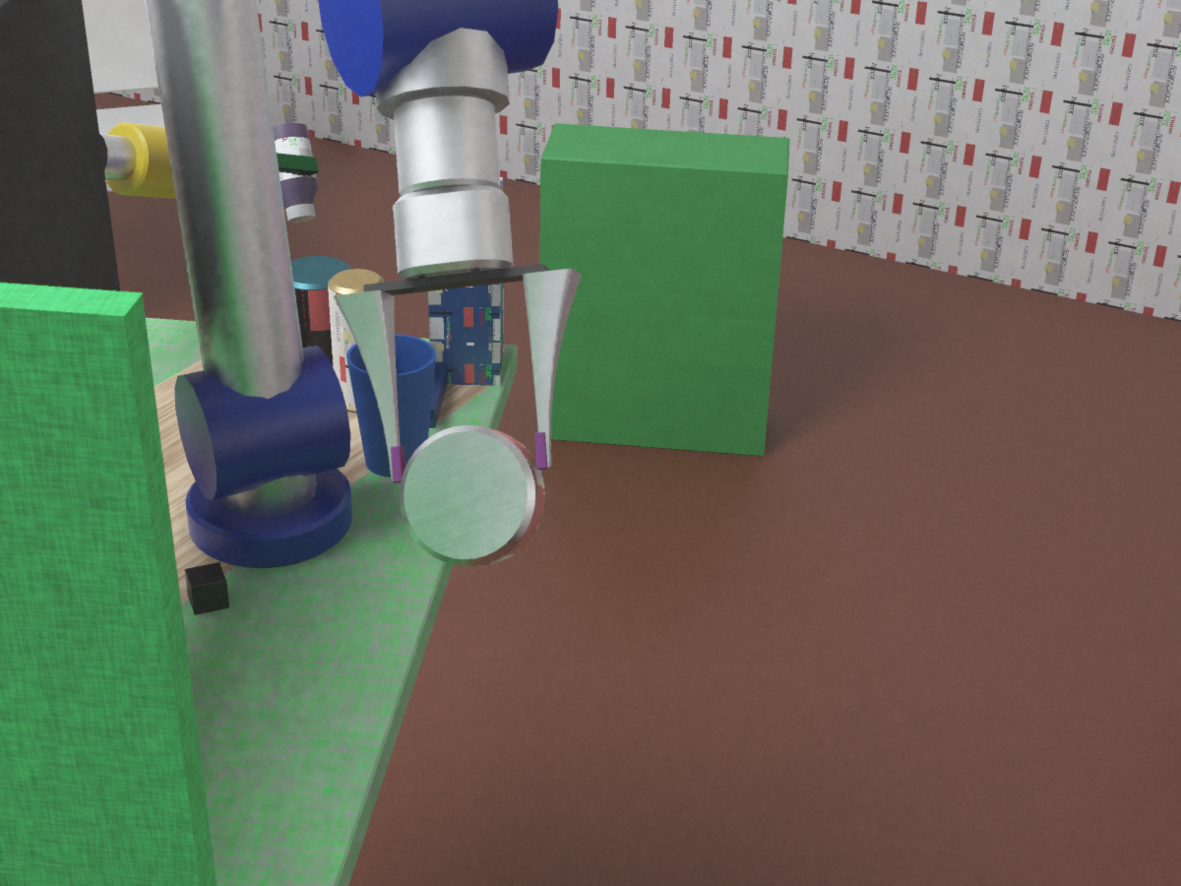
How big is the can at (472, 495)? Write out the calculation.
True size ≈ 8.8 cm
Edges: (400, 495), (544, 495)
Size in the image = 544 − 400 = 144 px
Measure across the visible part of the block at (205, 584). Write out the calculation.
True size ≈ 3.7 cm
Edges: (202, 565), (211, 610)
Size in the image = √((211 − 202)² + (610 − 565)²) = 46 px
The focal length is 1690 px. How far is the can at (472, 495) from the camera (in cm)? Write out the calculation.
Distance from the camera = focal length × true size / size in the image = 1690 × 8.8 / 144 = 103.3 cm
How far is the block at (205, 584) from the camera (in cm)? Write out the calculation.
Distance from the camera = focal length × true size / size in the image = 1690 × 3.7 / 46 = 135.9 cm
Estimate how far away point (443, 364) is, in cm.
169.7
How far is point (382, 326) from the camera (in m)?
1.04
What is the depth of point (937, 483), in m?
3.32
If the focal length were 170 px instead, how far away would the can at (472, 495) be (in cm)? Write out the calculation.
Distance from the camera = focal length × true size / size in the image = 170 × 8.8 / 144 = 10.4 cm
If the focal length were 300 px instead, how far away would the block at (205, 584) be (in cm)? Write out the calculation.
Distance from the camera = focal length × true size / size in the image = 300 × 3.7 / 46 = 24.1 cm
